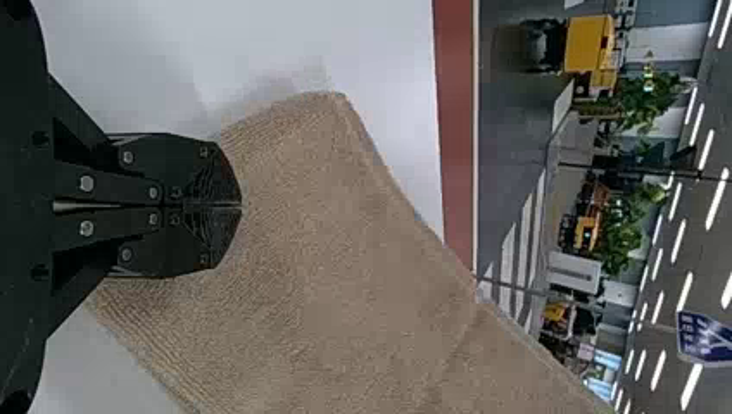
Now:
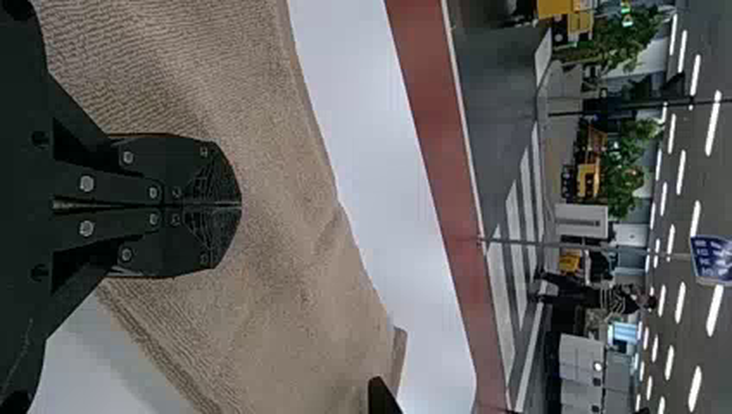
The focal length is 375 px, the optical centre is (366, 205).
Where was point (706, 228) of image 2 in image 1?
[694, 301]
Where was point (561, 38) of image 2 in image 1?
[583, 91]
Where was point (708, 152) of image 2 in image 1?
[708, 227]
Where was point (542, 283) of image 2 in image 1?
[524, 329]
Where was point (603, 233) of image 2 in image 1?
[592, 288]
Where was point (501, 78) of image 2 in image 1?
[518, 121]
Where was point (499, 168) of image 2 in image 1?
[502, 208]
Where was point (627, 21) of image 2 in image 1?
[648, 86]
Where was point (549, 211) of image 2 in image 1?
[543, 258]
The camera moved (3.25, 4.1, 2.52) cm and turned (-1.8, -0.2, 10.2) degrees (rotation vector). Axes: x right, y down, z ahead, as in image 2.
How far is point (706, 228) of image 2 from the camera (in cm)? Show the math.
Match in image 1: (694, 301)
Lens distortion: small
Corrected for the turn = (694, 301) rotated by (1.8, 0.2, -10.2) degrees = (705, 229)
Parallax in x = 705 − 706 = -1 px, too small to triangulate
Depth ≈ 685.9 cm
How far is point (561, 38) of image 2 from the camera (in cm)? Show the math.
Match in image 1: (583, 91)
Lens distortion: small
Corrected for the turn = (583, 91) rotated by (1.8, 0.2, -10.2) degrees = (562, 40)
Parallax in y = 40 − 38 = 2 px, too small to triangulate
Depth ≈ 755.5 cm
